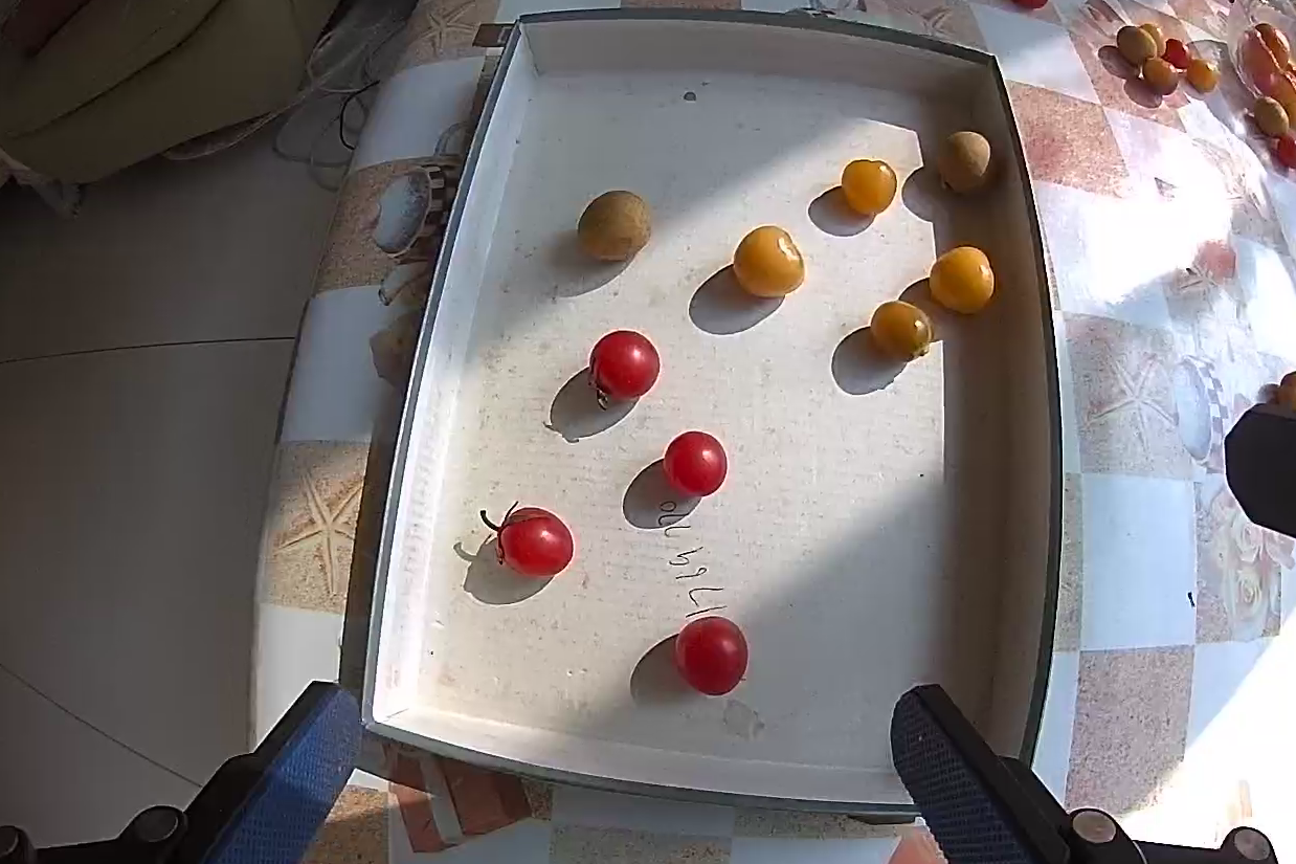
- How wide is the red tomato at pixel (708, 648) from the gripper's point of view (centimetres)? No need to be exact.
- roughly 2 cm
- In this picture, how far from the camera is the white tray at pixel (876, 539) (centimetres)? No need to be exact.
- roughly 20 cm
